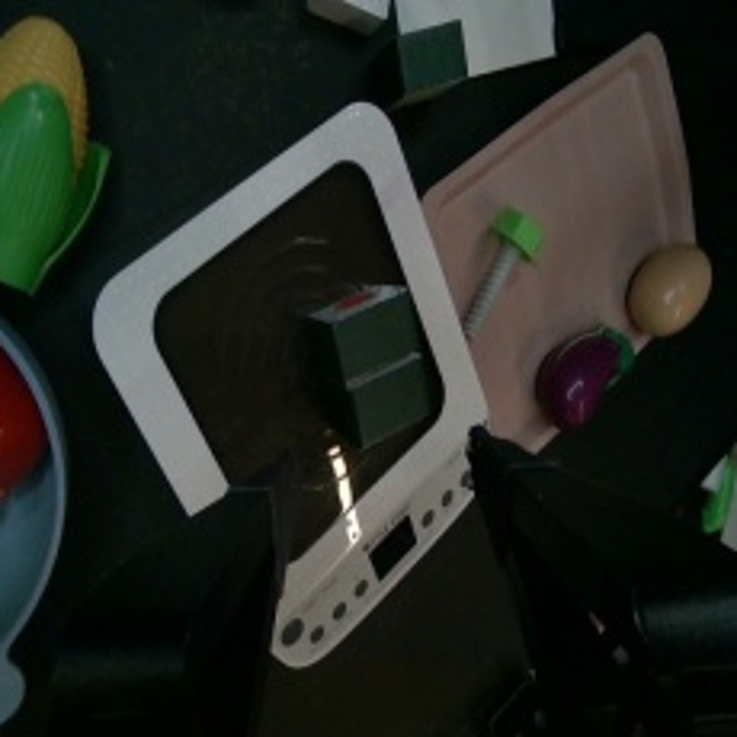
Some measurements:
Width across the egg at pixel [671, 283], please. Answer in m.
approx. 0.053 meters

